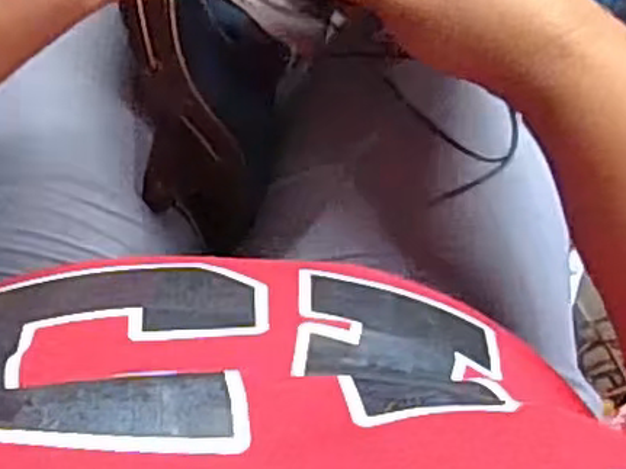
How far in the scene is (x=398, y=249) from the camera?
0.40 metres

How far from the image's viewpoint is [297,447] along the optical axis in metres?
0.21

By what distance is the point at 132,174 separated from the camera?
0.40 m

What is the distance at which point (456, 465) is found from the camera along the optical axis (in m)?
0.20

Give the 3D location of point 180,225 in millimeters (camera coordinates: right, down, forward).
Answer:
(-66, -4, 453)

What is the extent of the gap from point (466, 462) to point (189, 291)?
12.4 cm

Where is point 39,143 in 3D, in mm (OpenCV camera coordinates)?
(-112, -38, 374)

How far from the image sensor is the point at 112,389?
0.21m

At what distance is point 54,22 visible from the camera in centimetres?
26.6

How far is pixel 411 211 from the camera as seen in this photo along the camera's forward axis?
0.40 meters

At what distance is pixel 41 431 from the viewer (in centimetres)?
19.9

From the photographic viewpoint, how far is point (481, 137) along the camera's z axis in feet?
1.32

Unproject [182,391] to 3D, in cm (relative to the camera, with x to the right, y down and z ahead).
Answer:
(-3.2, 3.8, 21.8)
